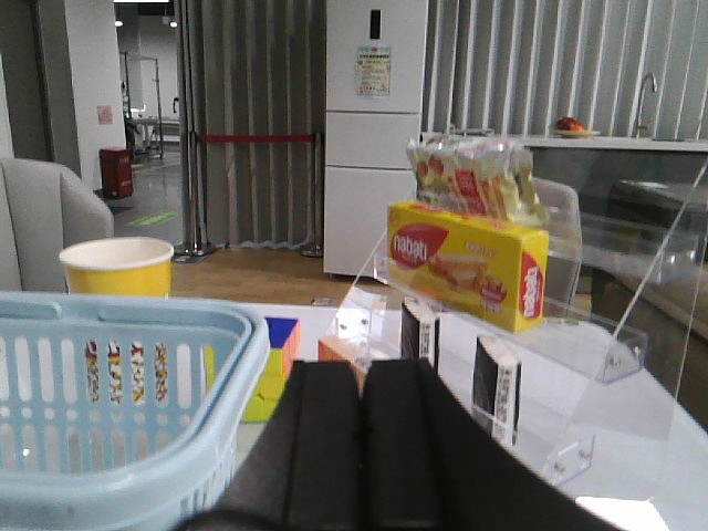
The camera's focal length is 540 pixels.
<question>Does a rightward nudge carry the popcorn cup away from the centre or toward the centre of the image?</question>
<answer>Toward the centre</answer>
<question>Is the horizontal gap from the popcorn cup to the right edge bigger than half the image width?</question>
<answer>Yes</answer>
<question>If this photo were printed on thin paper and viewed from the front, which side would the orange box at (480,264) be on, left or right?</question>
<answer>Right</answer>
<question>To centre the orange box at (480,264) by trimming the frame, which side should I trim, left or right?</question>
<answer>Left</answer>
